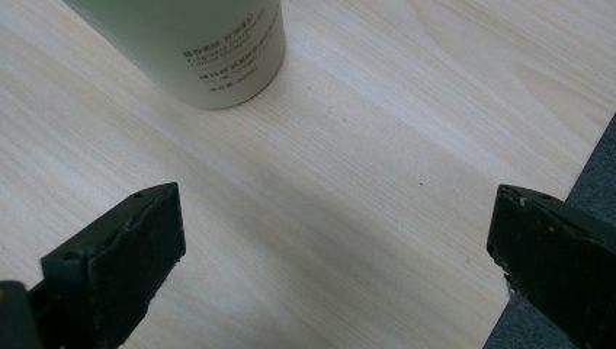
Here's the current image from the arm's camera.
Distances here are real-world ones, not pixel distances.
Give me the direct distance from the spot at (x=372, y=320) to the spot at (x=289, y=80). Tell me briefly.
14 cm

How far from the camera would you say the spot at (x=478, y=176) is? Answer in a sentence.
Its depth is about 17 cm.

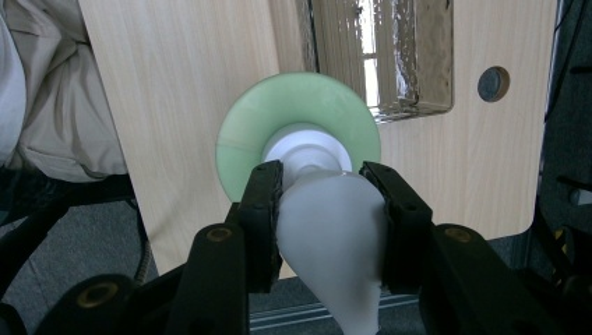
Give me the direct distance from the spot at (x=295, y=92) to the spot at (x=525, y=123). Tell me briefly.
45 cm

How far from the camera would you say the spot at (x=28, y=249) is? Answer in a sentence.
Its depth is about 50 cm.

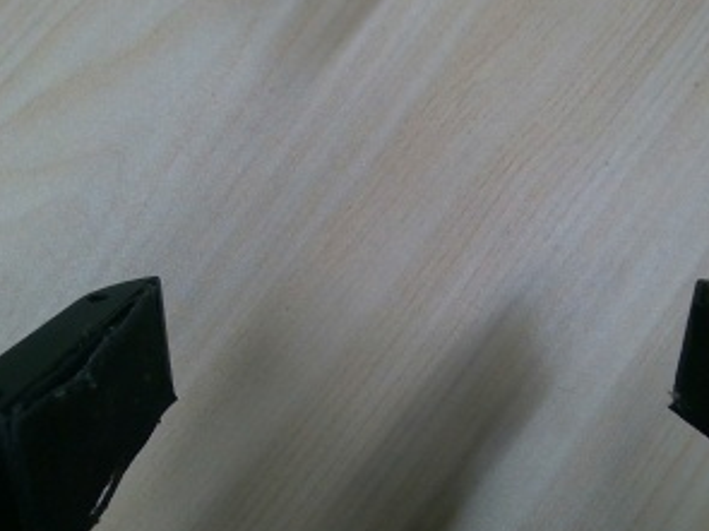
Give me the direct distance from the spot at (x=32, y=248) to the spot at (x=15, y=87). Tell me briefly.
4 cm

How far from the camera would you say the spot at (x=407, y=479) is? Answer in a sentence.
Its depth is about 12 cm.

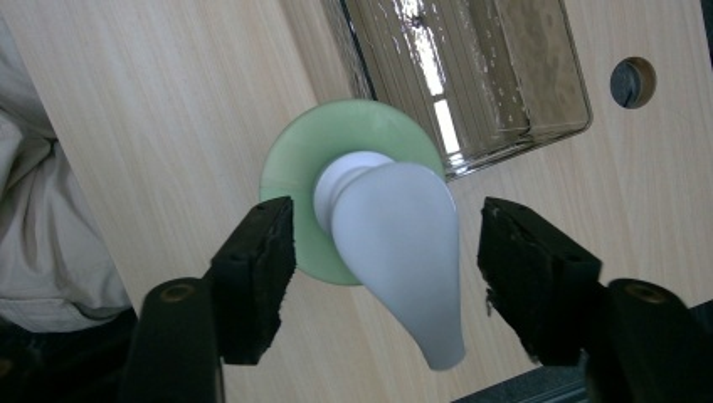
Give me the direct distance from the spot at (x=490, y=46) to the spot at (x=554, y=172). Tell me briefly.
14 cm

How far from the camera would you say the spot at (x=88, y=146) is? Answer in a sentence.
Its depth is about 31 cm.

